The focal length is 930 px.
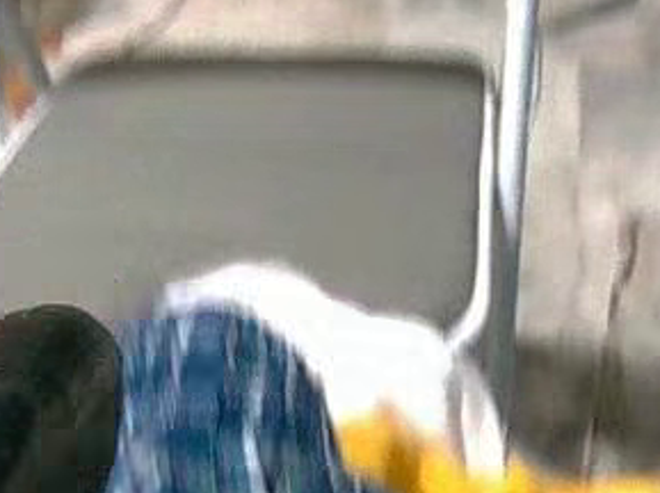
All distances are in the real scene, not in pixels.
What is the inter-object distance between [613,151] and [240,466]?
3.870 feet

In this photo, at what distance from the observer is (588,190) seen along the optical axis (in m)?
1.227

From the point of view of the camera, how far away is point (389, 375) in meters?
0.308

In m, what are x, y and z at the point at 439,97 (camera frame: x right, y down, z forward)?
(0.088, -0.120, 0.760)

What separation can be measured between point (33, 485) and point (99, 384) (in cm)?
2.4

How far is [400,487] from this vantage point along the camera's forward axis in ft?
0.801

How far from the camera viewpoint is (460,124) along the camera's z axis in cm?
73.1

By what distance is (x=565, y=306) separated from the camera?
3.583 feet

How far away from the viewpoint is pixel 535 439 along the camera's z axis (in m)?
0.969

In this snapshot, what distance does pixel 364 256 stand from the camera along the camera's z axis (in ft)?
2.025

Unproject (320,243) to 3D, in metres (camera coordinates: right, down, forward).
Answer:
(-0.007, -0.001, 0.629)

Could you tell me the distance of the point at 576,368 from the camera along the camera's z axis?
3.378 ft

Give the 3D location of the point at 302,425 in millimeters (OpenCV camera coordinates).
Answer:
(-6, 39, 196)

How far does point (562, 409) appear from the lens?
99.2 centimetres
